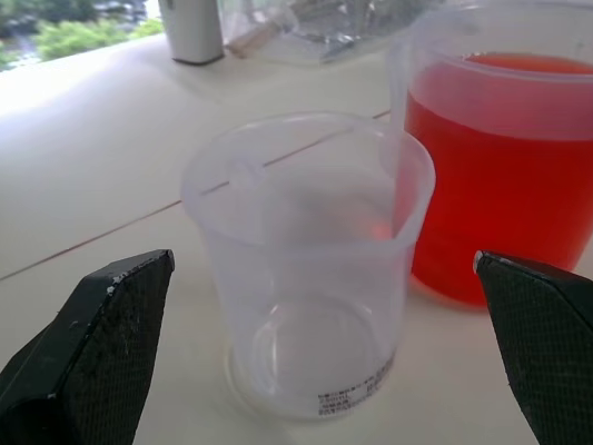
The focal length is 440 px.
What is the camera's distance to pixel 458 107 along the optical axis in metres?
0.148

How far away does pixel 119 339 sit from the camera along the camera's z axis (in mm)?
69

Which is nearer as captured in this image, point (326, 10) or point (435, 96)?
point (435, 96)

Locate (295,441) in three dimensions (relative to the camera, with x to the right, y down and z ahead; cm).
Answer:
(0.0, 7.1, 14.1)

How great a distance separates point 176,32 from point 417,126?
35.8cm

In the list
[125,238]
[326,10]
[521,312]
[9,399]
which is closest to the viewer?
[9,399]

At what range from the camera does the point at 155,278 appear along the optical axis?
88 mm

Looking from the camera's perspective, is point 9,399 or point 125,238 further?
point 125,238

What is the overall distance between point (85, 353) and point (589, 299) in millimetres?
76

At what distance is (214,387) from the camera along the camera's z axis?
6.19 inches

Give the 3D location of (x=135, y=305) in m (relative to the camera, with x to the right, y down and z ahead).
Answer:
(-0.028, 0.015, 0.076)

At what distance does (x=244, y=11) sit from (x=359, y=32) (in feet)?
0.400

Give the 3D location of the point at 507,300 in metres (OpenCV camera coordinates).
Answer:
(0.042, 0.016, 0.088)

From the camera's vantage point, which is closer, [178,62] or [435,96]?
[435,96]

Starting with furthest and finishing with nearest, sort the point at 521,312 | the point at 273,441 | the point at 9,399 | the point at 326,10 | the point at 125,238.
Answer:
the point at 326,10
the point at 125,238
the point at 273,441
the point at 521,312
the point at 9,399

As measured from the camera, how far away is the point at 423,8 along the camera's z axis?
463mm

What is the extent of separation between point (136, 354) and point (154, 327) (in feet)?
0.035

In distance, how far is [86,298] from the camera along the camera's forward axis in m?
0.068

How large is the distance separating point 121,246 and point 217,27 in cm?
30.1

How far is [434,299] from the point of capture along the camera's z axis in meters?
0.176

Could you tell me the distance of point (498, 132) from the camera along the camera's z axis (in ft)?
0.472

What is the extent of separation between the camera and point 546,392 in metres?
0.074
